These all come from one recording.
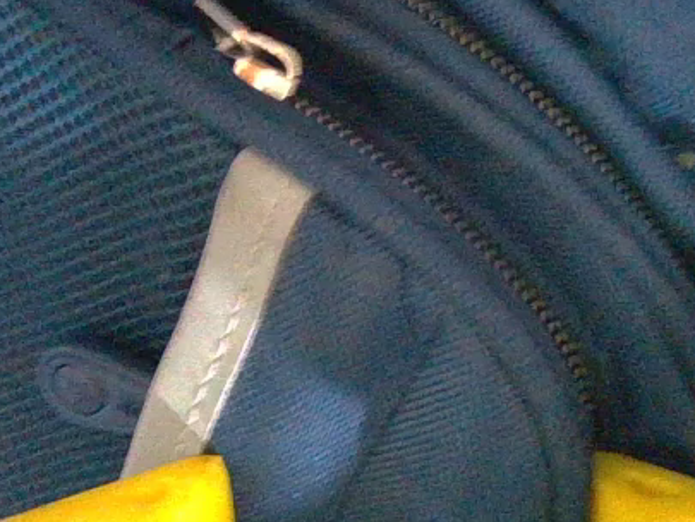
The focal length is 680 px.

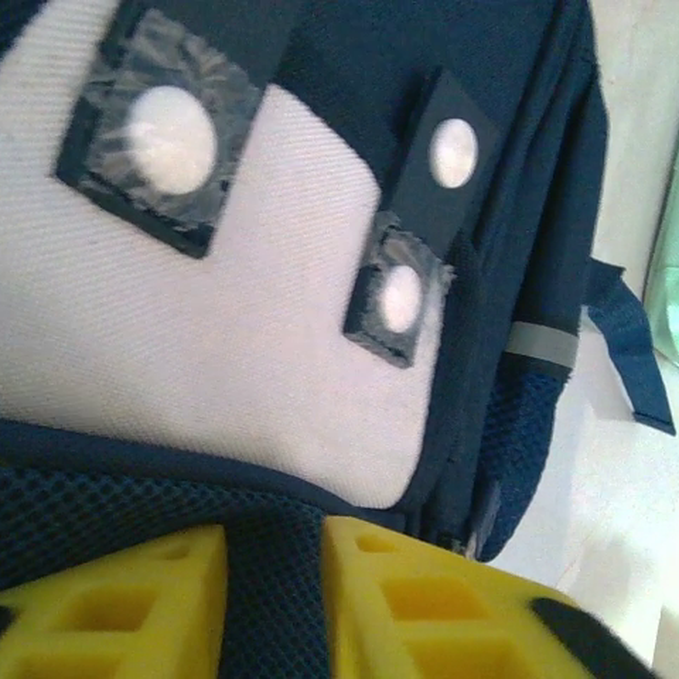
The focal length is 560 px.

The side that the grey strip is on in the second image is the right.
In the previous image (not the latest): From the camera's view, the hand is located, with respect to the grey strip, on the right.
